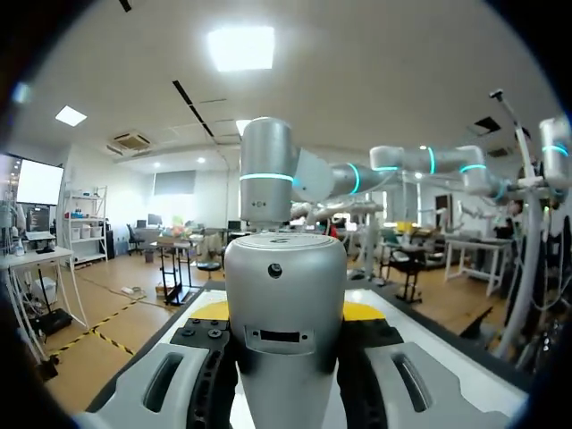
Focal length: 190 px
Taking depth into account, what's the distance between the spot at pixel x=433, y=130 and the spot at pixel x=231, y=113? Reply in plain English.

Measured point to point, the spot at pixel x=433, y=130 and the spot at pixel x=231, y=113 are 344 centimetres apart.

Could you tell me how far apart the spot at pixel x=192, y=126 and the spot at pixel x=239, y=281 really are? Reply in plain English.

Going straight from the spot at pixel x=192, y=126 to the spot at pixel x=239, y=281 covers 355 centimetres.

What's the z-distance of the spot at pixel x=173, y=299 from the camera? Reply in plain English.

The range from the camera to the spot at pixel x=173, y=299 is 184 centimetres.

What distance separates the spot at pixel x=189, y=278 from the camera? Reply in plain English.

In camera coordinates, the spot at pixel x=189, y=278 has a depth of 241 centimetres.

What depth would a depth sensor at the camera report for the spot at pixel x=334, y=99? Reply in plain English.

The depth at the spot at pixel x=334, y=99 is 214 centimetres.

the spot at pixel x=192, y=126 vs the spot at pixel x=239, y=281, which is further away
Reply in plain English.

Checking the spot at pixel x=192, y=126 against the spot at pixel x=239, y=281, the farther from the camera turns out to be the spot at pixel x=192, y=126.

